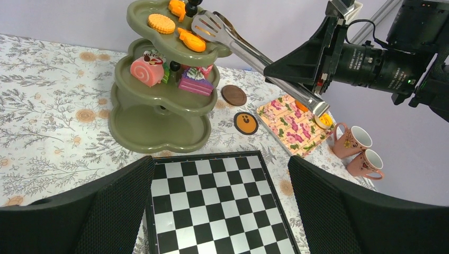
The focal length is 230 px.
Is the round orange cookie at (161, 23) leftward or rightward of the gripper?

left

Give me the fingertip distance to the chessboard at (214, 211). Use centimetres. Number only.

36.7

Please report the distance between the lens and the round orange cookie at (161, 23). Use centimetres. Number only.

39.1

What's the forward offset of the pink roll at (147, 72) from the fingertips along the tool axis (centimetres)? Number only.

28.1

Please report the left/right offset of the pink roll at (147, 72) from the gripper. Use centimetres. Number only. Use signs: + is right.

-14.8

